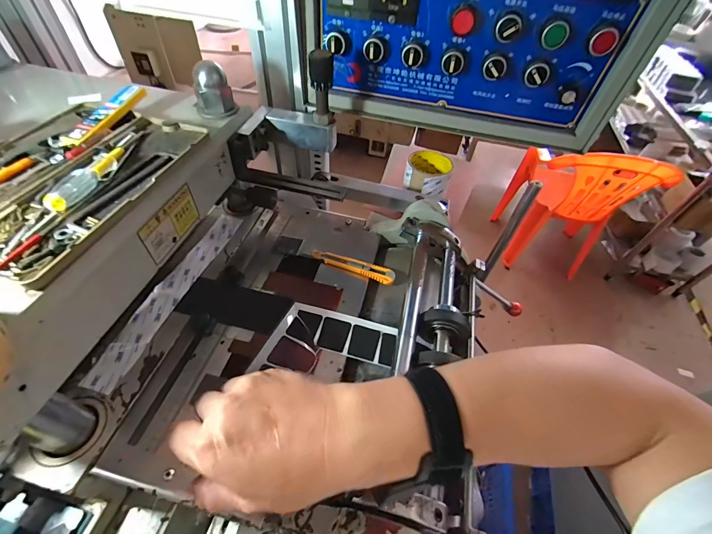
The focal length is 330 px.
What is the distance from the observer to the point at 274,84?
51.4cm

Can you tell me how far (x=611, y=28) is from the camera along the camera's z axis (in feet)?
1.22

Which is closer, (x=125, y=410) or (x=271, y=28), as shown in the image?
(x=125, y=410)

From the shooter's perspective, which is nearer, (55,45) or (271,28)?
(271,28)

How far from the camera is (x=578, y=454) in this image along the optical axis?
223 millimetres

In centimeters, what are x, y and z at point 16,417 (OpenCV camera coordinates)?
(-25.5, 11.3, 24.6)

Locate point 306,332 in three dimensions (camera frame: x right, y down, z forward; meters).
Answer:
(-0.061, 0.081, 0.407)

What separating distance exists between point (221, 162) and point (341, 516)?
0.41 metres

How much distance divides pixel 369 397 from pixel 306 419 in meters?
0.04

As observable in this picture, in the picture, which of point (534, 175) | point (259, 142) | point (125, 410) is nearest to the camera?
point (125, 410)

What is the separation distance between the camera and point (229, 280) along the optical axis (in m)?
0.46

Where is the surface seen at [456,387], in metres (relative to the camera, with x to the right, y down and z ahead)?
(0.067, 0.080, 0.219)

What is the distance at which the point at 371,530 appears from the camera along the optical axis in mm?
249

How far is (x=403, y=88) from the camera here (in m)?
0.48

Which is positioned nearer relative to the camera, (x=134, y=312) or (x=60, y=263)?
(x=60, y=263)

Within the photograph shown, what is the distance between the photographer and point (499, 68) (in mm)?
419

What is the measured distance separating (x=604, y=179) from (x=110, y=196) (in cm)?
169.1

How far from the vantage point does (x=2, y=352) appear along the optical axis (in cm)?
21.9

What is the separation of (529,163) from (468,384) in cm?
175.0

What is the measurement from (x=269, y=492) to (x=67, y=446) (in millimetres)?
278

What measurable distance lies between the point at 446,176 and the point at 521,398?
1.469 ft

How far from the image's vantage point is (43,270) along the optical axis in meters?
0.26

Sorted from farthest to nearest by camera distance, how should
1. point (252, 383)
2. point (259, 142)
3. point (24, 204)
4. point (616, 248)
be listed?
1. point (616, 248)
2. point (259, 142)
3. point (24, 204)
4. point (252, 383)
